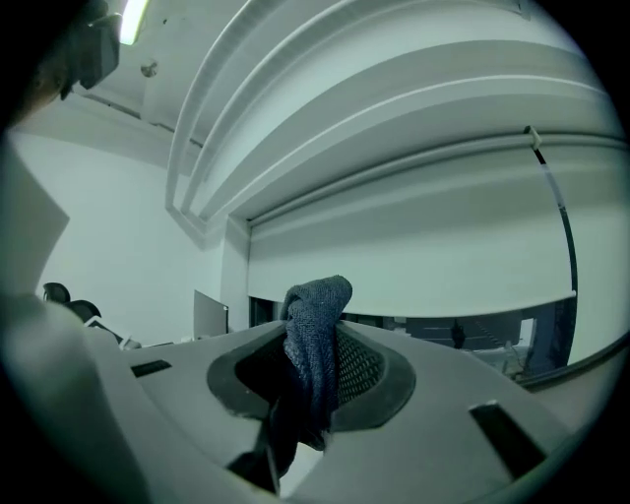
Which is nearer to the camera, would you say: point (263, 157) or the cloth at (316, 326)?
Depth-wise, of point (263, 157) and the cloth at (316, 326), the nearer is the cloth at (316, 326).
How far off is point (263, 157) from the cloth at (316, 326)?
The cloth at (316, 326) and point (263, 157) sit about 0.944 m from each other.
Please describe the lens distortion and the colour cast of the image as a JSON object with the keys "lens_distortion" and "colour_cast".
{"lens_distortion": "strong fisheye", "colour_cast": "cool greenish"}
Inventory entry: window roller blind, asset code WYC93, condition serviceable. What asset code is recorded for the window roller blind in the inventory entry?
The recorded asset code is WYC93.
Check whether the distance from the camera to point (407, 259) is below 1.1 m. Reply YES or NO.
YES
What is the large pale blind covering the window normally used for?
Blocking or reducing sunlight
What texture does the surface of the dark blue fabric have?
A coarse, knitted-looking texture
